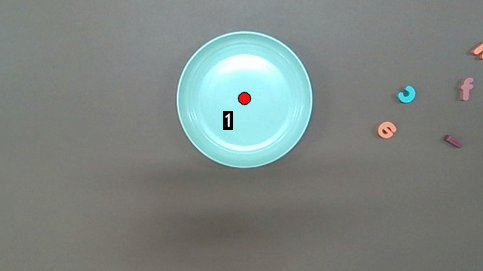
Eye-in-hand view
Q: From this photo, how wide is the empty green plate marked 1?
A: 0.197 m
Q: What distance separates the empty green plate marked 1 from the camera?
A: 0.561 m
